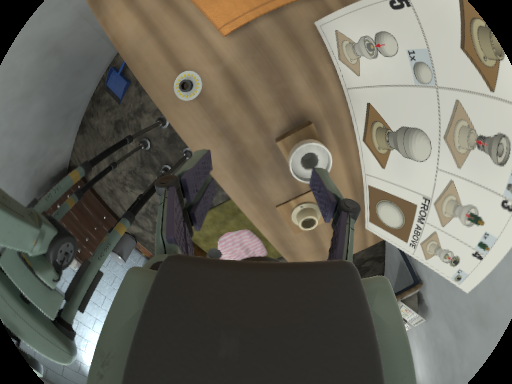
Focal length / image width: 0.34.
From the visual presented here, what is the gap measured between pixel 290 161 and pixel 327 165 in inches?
2.01

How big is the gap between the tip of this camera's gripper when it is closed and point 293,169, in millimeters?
94

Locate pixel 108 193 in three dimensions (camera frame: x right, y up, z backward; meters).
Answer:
(-1.626, -0.017, -1.408)

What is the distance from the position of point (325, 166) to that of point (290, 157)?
5.0cm

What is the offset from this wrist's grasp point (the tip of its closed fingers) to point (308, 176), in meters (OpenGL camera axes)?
(0.064, 0.013, -0.085)

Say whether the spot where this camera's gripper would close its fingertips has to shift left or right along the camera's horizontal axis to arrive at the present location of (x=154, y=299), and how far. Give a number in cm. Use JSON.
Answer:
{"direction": "left", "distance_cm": 1.8}

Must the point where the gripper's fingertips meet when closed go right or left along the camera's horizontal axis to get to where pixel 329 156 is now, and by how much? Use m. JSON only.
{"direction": "right", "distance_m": 0.084}

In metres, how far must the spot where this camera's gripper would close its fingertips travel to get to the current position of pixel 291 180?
0.174

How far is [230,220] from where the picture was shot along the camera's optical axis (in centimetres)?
142.4

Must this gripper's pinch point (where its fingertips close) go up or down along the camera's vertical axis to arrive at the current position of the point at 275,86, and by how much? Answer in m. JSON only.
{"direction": "up", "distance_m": 0.142}

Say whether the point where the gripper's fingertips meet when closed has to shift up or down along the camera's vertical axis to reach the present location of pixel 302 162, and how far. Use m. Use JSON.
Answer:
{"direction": "up", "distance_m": 0.033}

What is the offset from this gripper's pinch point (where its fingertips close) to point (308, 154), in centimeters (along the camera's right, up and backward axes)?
(7.0, 4.6, -10.1)

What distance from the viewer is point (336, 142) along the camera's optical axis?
0.250 meters

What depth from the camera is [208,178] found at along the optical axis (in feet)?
0.467

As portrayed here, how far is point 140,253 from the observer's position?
6.559ft

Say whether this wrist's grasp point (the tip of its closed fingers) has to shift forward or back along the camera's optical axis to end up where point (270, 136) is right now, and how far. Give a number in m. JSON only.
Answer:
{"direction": "forward", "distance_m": 0.122}

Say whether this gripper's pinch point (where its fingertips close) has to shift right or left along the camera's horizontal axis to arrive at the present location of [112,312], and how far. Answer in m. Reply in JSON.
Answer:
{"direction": "left", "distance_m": 0.043}

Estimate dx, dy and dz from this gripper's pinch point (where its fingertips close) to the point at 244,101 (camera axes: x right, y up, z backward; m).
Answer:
(-0.021, 0.124, -0.094)

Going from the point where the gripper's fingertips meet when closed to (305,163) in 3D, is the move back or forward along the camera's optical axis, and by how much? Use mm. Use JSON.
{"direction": "forward", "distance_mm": 95}

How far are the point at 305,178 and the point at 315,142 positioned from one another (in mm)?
52
